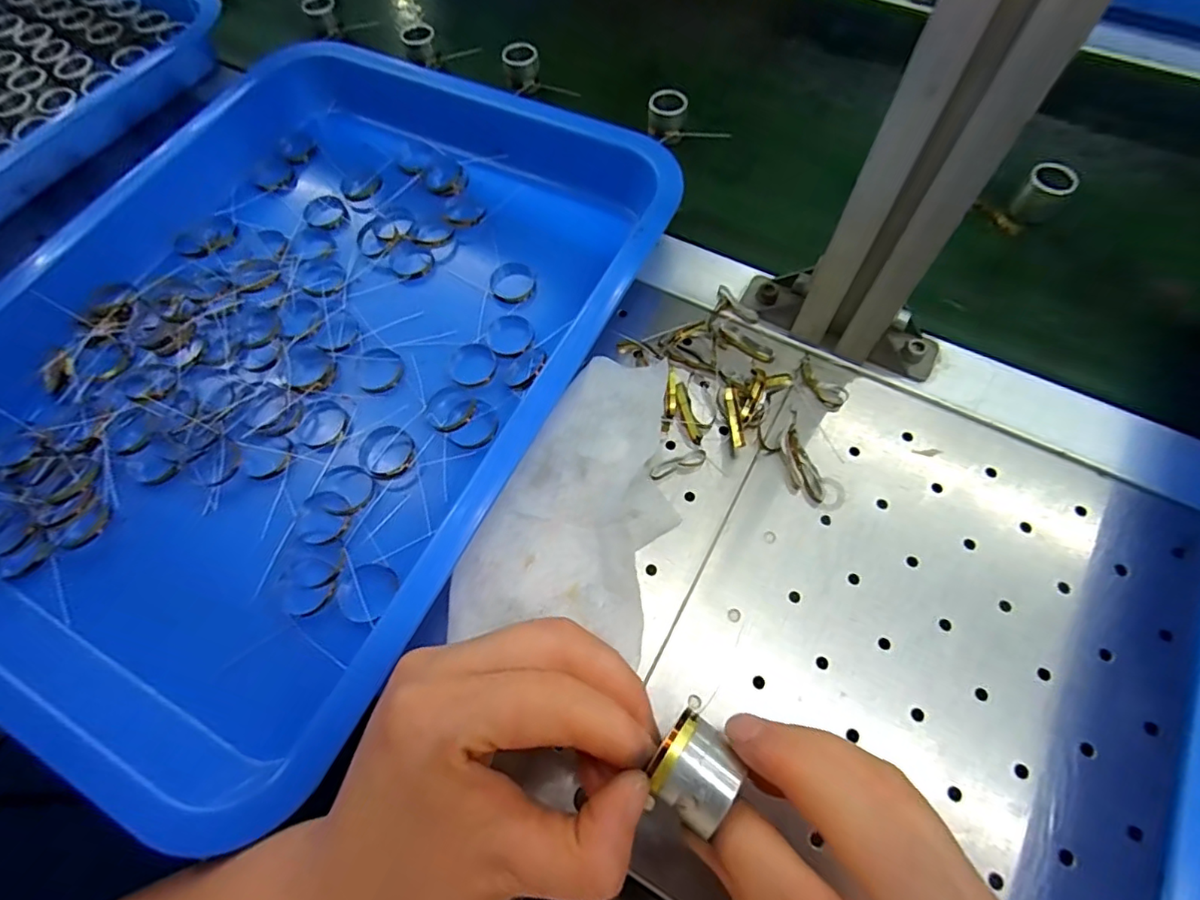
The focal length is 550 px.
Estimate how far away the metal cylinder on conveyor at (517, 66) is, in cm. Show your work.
Endpoints: (520, 41), (520, 91)
Real size ≈ 3.6 cm
Size in the image = 91 − 41 = 50 px
Depth = focal length × real size / size in the image = 550 × 3.6 / 50 = 39.6 cm
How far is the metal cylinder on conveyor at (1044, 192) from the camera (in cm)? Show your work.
Endpoints: (1067, 165), (1016, 222)
Real size ≈ 4.6 cm
Size in the image = √((1067 − 1016)² + (222 − 165)²) = 76 px
Depth = focal length × real size / size in the image = 550 × 4.6 / 76 = 33.3 cm
